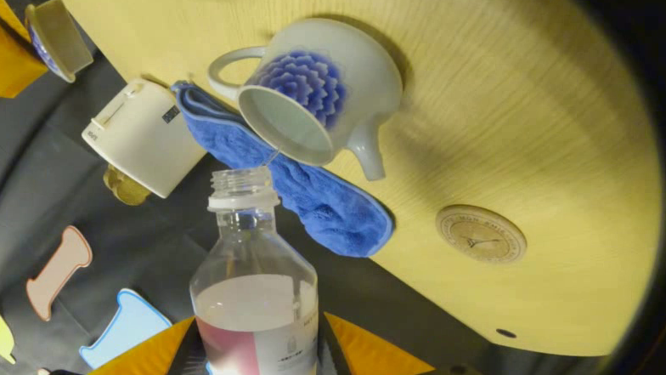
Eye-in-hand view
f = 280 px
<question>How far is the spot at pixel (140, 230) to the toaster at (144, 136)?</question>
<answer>22.4 centimetres</answer>
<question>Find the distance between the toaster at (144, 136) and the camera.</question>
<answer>34.0 centimetres</answer>
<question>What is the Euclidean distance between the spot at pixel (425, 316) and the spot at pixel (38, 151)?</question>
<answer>91.8 centimetres</answer>
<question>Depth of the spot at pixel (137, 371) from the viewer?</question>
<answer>5.6 centimetres</answer>
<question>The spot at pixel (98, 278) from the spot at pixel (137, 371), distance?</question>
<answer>52.0 centimetres</answer>
